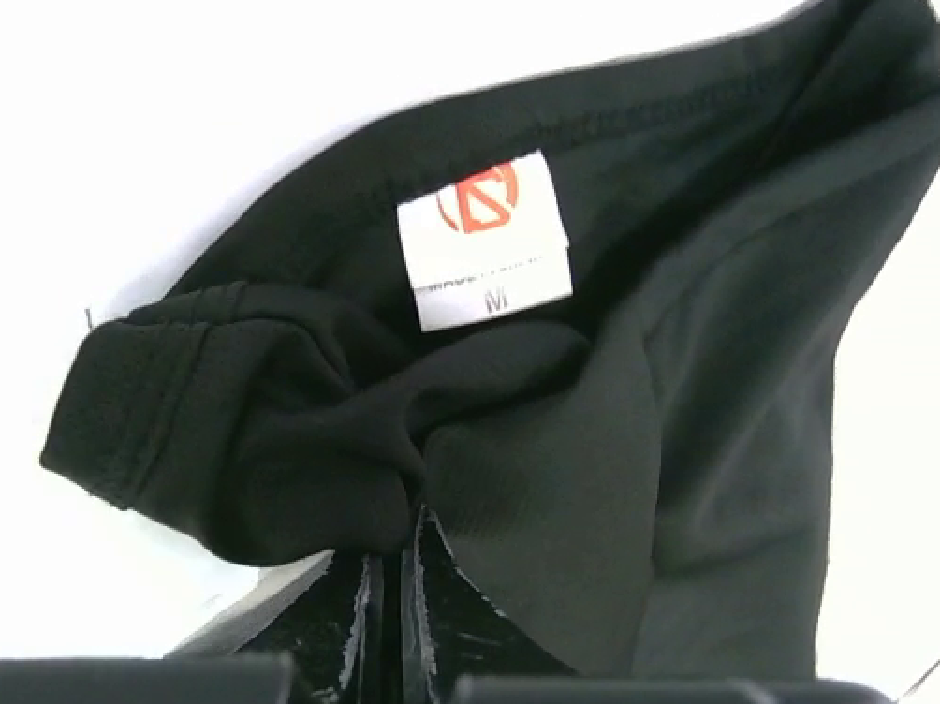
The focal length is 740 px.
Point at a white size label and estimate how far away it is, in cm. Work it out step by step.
Position in the image: (484, 240)
Endpoints: (466, 178), (503, 315)
Size in the image = √((503 - 466)² + (315 - 178)²) = 142 px
Physical size ≈ 2.5 cm
Depth = focal length · physical size / size in the image = 740 · 2.5 / 142 = 13.0 cm
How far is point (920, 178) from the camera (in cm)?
16.2
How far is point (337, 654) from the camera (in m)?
0.08
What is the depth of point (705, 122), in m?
0.15
